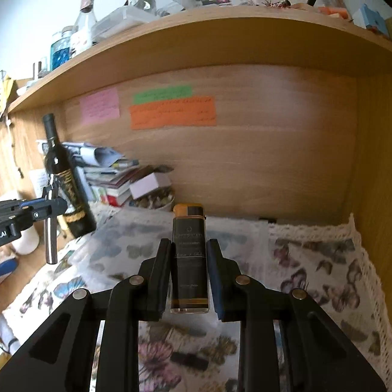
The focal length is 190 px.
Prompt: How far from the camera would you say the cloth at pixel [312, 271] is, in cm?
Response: It's about 24.2 centimetres away.

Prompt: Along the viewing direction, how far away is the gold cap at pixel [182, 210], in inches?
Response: Somewhere near 5.2 inches.

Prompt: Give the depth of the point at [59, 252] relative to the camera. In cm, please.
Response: About 31.5 centimetres from the camera.

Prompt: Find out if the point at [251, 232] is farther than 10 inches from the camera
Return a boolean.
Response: true

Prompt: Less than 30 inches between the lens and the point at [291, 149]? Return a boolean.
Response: true

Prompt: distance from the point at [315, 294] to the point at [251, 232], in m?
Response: I'd say 0.175 metres.

